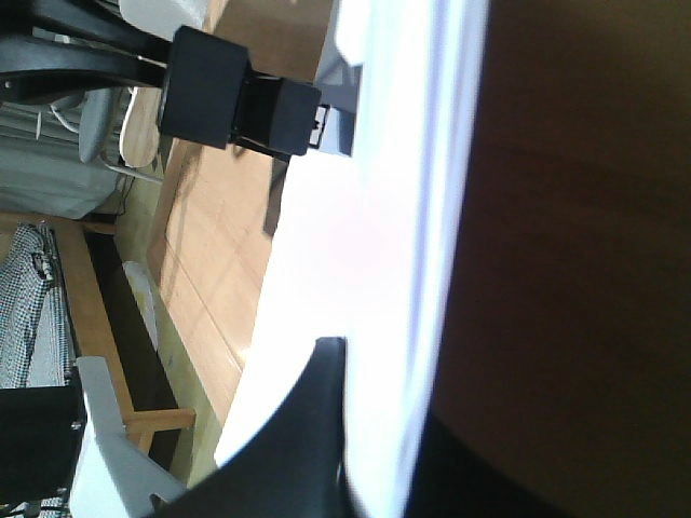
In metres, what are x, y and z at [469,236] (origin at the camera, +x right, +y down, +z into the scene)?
(0.042, -0.002, 0.183)

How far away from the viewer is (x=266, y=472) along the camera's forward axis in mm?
67

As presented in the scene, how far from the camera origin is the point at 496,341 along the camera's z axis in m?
0.171

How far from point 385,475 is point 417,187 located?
42mm

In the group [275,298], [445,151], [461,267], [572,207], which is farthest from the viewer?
[275,298]

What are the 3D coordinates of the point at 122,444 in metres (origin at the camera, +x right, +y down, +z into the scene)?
(-0.190, 0.171, 0.458)

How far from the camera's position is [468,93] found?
0.181 meters

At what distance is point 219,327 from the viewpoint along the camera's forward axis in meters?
0.340

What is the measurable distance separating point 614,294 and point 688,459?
0.042m

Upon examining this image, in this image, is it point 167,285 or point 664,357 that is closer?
point 664,357

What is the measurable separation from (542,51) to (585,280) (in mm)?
73

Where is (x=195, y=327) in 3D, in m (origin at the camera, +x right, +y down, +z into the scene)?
(-0.104, 0.059, 0.372)

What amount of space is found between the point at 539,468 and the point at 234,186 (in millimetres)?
252

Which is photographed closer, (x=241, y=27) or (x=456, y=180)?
(x=456, y=180)

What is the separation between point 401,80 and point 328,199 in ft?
0.518

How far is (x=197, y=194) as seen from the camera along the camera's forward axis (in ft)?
1.316

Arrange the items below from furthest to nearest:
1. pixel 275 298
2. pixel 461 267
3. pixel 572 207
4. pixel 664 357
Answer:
pixel 275 298
pixel 461 267
pixel 572 207
pixel 664 357

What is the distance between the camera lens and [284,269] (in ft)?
0.896

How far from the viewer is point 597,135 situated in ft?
0.497

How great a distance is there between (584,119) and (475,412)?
0.318ft

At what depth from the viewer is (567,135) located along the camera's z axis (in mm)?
159

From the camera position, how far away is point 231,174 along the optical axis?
35.5cm

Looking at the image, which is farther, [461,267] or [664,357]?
[461,267]
